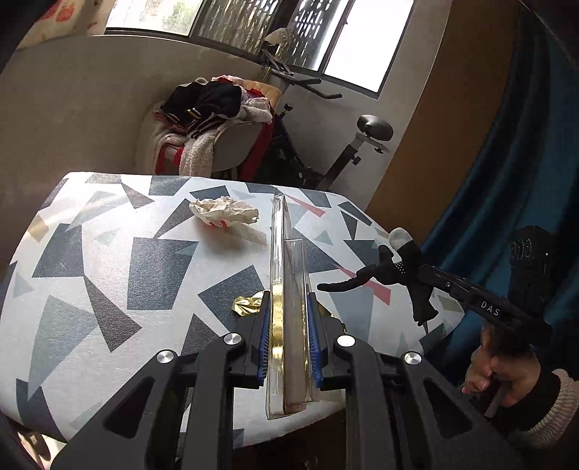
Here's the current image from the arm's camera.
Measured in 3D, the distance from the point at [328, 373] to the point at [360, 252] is 469 mm.
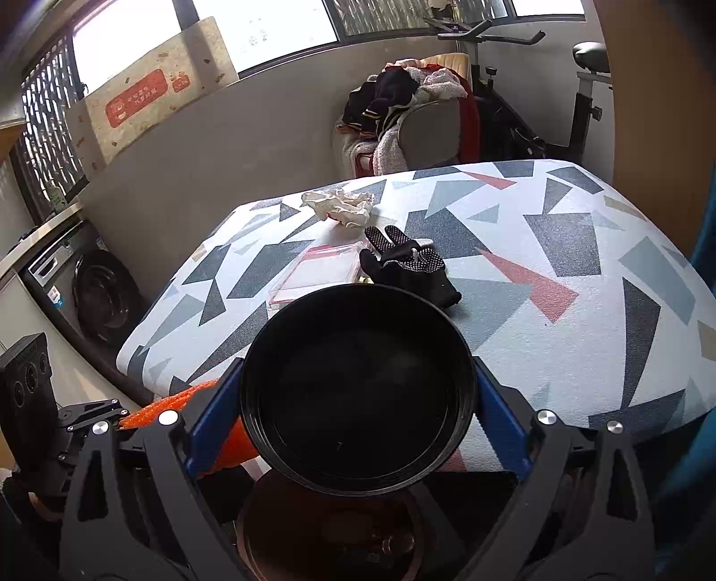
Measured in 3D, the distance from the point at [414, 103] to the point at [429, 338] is 928 mm.
